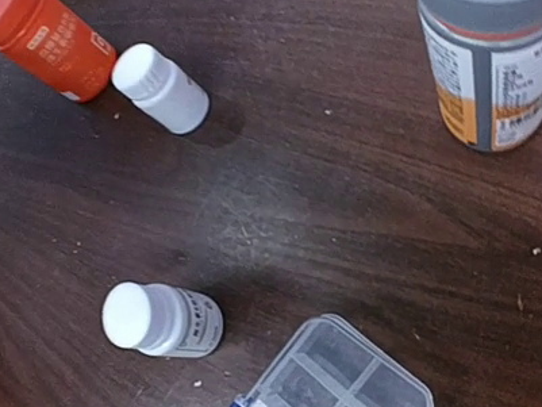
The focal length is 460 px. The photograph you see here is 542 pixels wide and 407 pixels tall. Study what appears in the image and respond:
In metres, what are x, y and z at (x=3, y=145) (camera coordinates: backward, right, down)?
(-0.383, -0.253, -0.058)

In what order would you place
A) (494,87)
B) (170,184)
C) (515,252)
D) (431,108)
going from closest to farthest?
(494,87) < (515,252) < (431,108) < (170,184)

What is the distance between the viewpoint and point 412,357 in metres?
0.189

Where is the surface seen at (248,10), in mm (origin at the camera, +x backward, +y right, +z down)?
(-301, -19, -134)

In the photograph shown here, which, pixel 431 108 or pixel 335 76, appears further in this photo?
pixel 335 76

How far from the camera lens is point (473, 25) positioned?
0.403 feet

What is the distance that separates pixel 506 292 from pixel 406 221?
58 mm

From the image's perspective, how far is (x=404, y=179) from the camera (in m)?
0.217

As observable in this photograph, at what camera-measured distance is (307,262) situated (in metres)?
0.224

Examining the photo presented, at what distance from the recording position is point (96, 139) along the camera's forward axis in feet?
1.052

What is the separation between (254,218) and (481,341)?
0.130m

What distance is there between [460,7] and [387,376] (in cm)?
15.4

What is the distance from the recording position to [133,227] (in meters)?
0.279

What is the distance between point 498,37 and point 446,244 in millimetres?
104

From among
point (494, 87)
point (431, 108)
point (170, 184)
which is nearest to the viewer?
point (494, 87)

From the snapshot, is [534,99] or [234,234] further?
[234,234]

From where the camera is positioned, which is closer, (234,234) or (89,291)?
(234,234)

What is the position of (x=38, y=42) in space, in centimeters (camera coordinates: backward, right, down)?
(-27.4, -16.0, -11.0)

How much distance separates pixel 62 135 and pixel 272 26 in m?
0.185

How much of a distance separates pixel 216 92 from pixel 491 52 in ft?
0.613

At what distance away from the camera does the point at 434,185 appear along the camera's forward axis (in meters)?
0.210

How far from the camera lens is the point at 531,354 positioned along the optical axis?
0.549 feet

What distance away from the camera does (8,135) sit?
0.384 m
